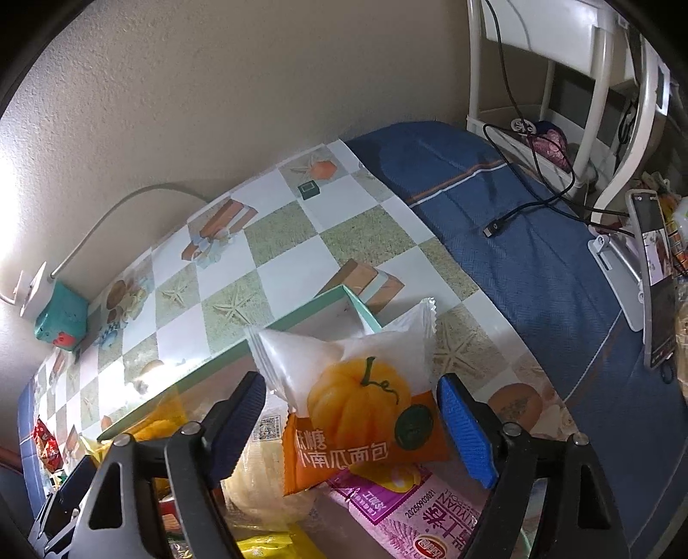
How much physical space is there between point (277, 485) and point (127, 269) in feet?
1.184

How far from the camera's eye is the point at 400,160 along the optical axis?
0.944 ft

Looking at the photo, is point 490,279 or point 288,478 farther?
point 490,279

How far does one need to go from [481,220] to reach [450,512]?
240 millimetres

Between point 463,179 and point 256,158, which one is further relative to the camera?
point 256,158

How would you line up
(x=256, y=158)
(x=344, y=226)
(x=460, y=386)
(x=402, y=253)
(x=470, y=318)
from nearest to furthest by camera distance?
(x=460, y=386) → (x=470, y=318) → (x=402, y=253) → (x=344, y=226) → (x=256, y=158)

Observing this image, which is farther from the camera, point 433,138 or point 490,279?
point 433,138

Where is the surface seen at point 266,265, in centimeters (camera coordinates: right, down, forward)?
(-7.6, -3.5, 23.7)

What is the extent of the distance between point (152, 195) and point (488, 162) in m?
0.435

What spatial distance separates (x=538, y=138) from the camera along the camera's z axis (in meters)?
0.322

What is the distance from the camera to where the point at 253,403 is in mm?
98

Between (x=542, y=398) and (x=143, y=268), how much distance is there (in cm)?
44.7

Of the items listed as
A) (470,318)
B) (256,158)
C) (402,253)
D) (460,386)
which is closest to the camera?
(460,386)

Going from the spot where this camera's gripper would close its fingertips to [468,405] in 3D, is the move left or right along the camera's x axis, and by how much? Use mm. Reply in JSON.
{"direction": "right", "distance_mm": 42}

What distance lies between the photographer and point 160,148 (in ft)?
0.705

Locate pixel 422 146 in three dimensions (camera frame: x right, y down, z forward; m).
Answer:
(0.099, -0.208, 0.298)

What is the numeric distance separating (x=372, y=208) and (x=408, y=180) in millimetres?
63

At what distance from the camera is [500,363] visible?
16.4cm

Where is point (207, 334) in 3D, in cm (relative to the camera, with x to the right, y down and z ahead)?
(-12.7, 2.8, 21.5)

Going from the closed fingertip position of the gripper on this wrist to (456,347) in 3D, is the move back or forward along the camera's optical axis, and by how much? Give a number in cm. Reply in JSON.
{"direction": "forward", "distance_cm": 4.7}

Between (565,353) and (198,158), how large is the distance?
431 millimetres

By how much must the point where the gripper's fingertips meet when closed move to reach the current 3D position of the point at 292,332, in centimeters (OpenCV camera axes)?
(-4.0, -1.6, 5.4)

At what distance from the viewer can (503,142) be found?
30.3 cm

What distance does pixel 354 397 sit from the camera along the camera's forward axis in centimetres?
10.3

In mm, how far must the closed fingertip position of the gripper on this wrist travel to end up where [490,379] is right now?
104

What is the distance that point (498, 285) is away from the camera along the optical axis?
19.2 cm

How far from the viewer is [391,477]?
0.108m
